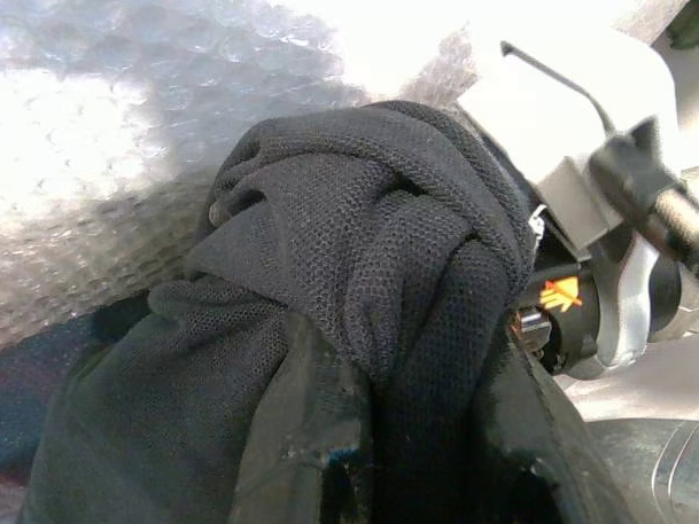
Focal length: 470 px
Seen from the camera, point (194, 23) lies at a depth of 10 cm.
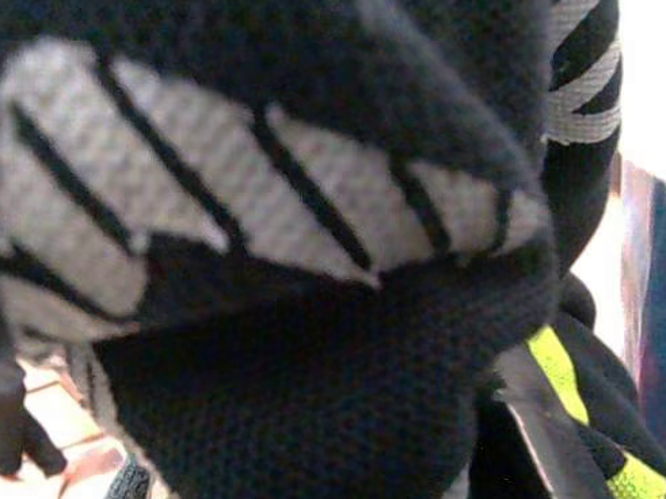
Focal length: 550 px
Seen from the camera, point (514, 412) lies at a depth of 7 cm.
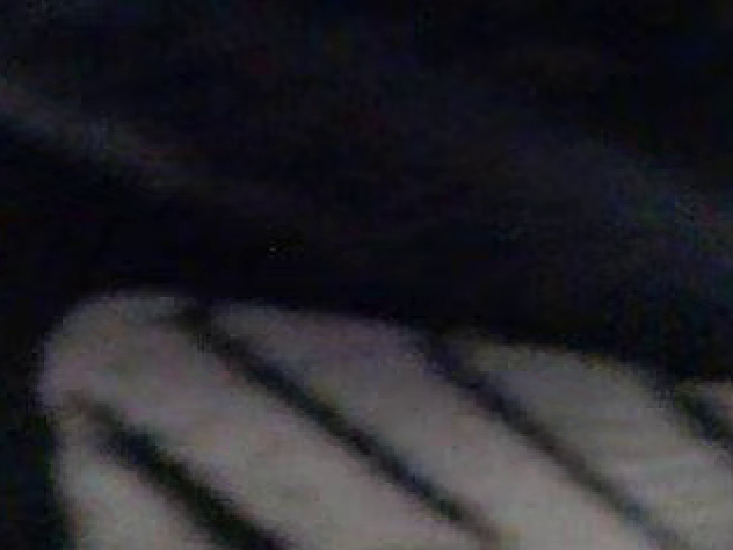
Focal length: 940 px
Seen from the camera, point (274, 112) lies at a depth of 6 cm.
